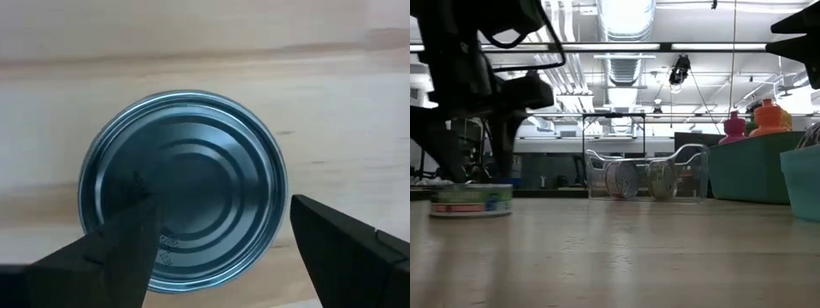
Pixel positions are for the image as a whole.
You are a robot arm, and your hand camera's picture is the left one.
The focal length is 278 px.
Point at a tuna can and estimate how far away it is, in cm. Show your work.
Location: (182, 187)
Edge pixels: (111, 120), (261, 256)
Span in the image = √((261 − 111)² + (256 − 120)²) = 202 px
Physical span ≈ 9.4 cm
Distance from the camera = focal length × physical span / span in the image = 278 × 9.4 / 202 = 12.9 cm
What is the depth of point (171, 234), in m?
0.123
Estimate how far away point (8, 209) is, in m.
0.126
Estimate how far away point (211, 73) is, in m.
0.129
